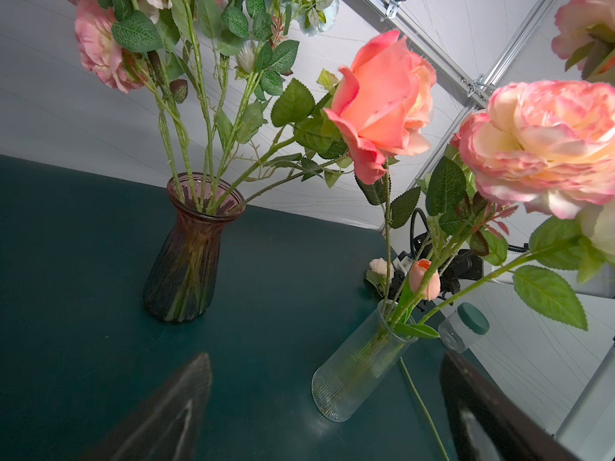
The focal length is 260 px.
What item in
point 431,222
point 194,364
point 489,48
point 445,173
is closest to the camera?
point 194,364

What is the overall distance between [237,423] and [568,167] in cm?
43.7

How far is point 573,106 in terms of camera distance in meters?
0.125

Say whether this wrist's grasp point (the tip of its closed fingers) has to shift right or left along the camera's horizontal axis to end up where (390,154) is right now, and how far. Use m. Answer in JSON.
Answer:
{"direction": "right", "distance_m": 0.043}

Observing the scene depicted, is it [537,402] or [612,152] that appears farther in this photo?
[537,402]

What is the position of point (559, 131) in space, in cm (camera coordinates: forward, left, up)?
(11.8, -12.5, 4.6)

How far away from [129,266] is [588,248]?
590 millimetres

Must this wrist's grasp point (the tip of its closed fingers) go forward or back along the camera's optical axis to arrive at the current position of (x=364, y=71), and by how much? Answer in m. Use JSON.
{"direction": "forward", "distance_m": 0.039}

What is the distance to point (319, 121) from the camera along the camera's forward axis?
0.210 m

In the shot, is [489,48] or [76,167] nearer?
[76,167]

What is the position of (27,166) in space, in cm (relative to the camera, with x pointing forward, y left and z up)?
(53.6, 54.4, 11.8)

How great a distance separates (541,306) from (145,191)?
72.4 cm

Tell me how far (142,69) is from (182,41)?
0.248 ft

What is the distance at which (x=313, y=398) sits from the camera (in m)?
0.439

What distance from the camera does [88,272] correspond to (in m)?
0.435

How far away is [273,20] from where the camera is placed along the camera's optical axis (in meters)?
0.350

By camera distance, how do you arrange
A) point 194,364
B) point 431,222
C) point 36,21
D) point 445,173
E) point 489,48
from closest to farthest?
point 194,364 → point 445,173 → point 431,222 → point 36,21 → point 489,48

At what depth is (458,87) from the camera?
75.6cm

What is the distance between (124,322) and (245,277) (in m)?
0.216

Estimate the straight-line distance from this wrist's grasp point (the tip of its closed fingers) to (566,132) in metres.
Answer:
0.153

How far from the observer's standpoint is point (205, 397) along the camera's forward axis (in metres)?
0.098

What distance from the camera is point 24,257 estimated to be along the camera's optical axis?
0.412 metres

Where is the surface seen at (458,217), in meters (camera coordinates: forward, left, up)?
(0.221, -0.135, 0.011)

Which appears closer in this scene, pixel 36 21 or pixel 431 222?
pixel 431 222

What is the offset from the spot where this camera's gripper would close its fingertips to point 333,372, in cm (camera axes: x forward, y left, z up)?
(32.4, -3.7, -16.6)

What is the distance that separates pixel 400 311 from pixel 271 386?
243 mm

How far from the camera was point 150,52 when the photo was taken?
0.832 ft
